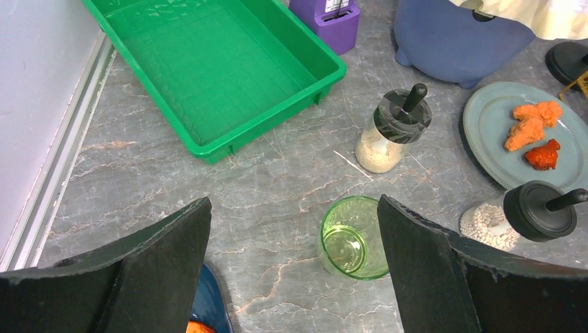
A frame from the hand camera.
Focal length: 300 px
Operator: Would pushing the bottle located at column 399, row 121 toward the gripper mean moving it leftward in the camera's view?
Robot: yes
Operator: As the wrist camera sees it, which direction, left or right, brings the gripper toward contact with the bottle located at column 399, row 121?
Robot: right
